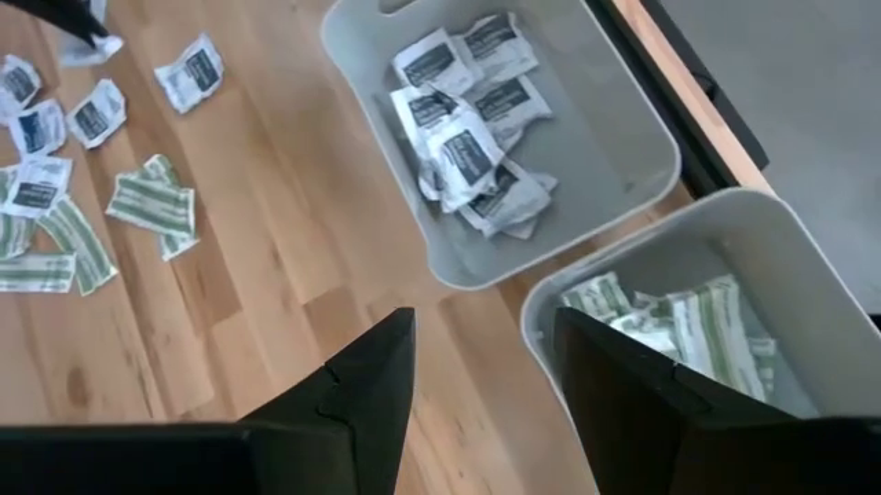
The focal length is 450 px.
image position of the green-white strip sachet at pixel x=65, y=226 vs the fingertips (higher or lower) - Higher.
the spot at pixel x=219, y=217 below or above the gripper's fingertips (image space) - Above.
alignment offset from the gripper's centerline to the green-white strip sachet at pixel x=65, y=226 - 0.335 m to the left / 0.059 m down.
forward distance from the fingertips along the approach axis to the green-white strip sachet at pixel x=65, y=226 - 0.258 m.
